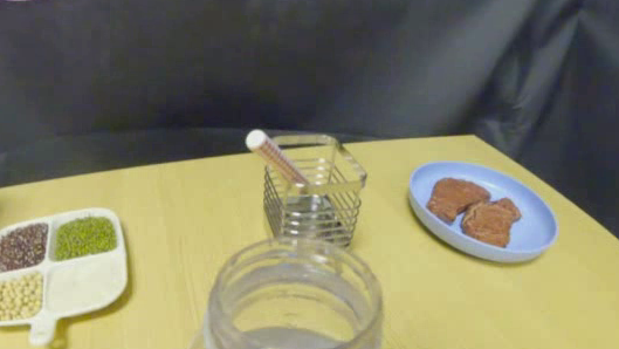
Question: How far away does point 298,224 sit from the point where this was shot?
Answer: Looking through the camera, point 298,224 is about 34.7 centimeters away.

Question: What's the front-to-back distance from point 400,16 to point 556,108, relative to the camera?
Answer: Along the viewing axis, point 556,108 lies beyond point 400,16 by 33.8 centimeters.

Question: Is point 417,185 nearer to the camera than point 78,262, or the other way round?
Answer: Point 78,262 and point 417,185 differ in depth, and the closer of them is point 78,262.

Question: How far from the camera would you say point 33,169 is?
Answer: The camera sees point 33,169 at a depth of 54.9 centimeters.

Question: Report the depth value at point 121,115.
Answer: Relative to the camera, point 121,115 sits at a depth of 57.5 centimeters.

